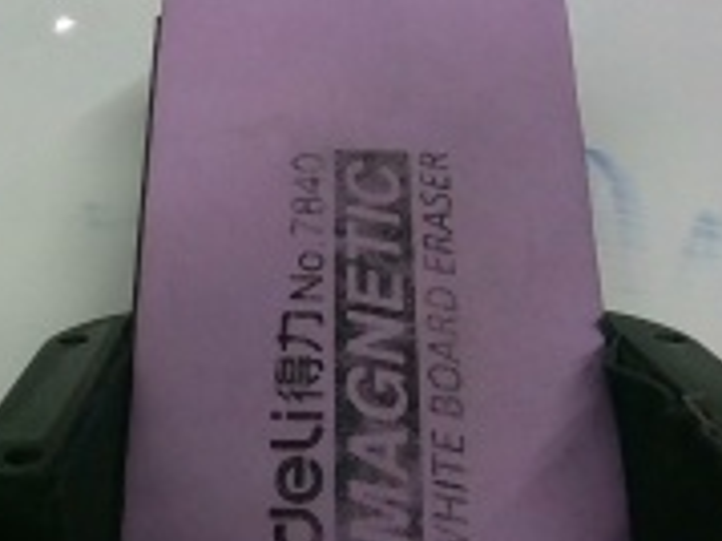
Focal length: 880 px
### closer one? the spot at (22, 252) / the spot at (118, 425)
The spot at (118, 425).

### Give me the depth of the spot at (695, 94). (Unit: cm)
14.5 cm.

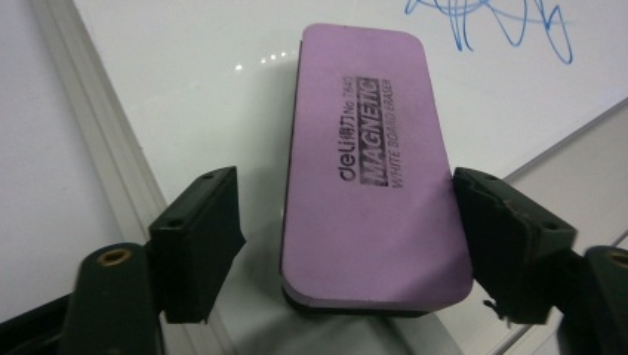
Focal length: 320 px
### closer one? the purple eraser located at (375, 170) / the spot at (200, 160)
The purple eraser located at (375, 170).

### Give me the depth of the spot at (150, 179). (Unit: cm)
12.3 cm.

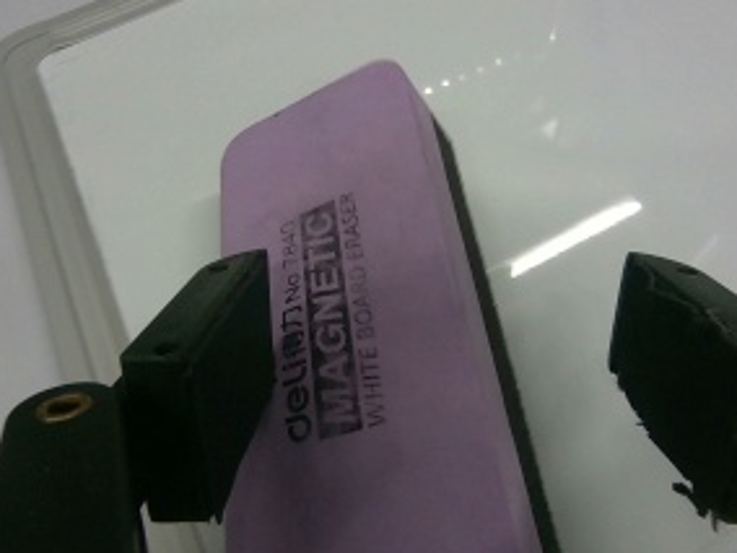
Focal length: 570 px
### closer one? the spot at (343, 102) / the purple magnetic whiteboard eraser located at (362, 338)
The purple magnetic whiteboard eraser located at (362, 338).

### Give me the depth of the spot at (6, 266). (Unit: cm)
17.2 cm.

